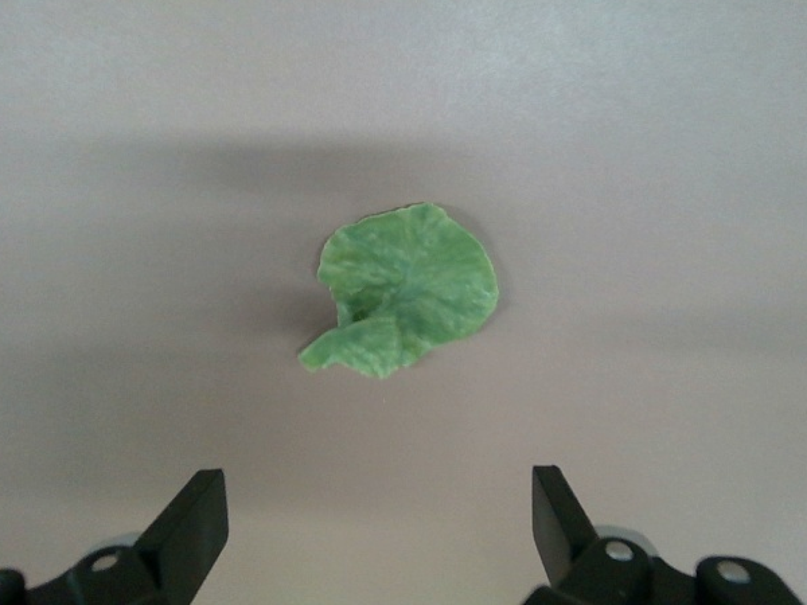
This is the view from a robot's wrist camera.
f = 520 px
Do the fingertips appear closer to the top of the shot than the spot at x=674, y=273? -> no
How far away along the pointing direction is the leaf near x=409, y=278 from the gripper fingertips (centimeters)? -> 18.6
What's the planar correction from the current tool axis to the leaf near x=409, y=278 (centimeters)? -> right by 0.9; up by 4.2
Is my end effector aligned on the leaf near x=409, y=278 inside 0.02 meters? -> no
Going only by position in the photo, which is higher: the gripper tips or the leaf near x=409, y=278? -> the leaf near x=409, y=278
